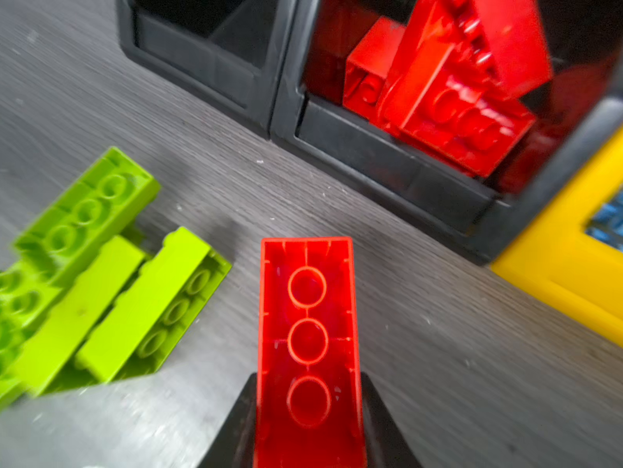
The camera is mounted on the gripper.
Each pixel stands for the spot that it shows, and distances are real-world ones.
As the crow flies, pixel x=310, y=296 to pixel x=261, y=160 is eleven centimetres.
In the depth comparison of pixel x=115, y=291 and pixel x=310, y=296, the closer one is pixel x=310, y=296.
Seen from the camera, pixel x=90, y=201 lies at a depth of thirteen centimetres.
Pixel x=376, y=294 appears at a camera distance of fourteen centimetres.
